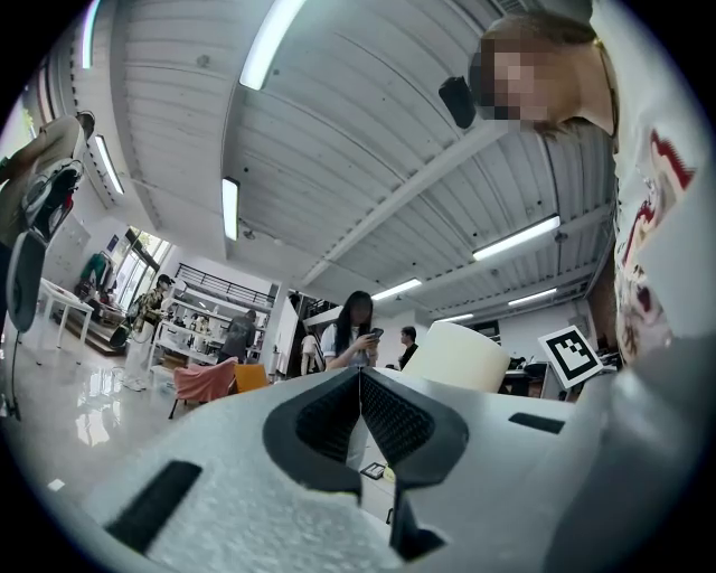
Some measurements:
[INFO] 3D distance between pixel (453,160) and pixel (386,283): 2.93 m.
[INFO] estimated depth of pixel (486,197): 1.62 m.
[INFO] pixel (473,175)/pixel (453,160) farther from lens: Pixel (473,175).
[INFO] pixel (225,243) camera distance: 2.79 m.
